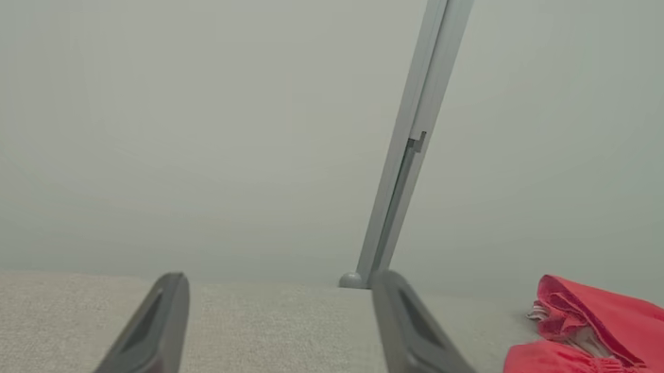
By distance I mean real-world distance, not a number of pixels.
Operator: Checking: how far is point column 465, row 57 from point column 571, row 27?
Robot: 6.9 in
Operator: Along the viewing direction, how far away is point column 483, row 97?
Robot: 30.6 in
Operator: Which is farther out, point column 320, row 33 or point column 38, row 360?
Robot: point column 320, row 33
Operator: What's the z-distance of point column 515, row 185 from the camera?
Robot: 33.4 in
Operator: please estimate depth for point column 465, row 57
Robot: 29.4 in
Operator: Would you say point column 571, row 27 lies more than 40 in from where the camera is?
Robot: no
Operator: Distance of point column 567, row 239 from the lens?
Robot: 36.2 in
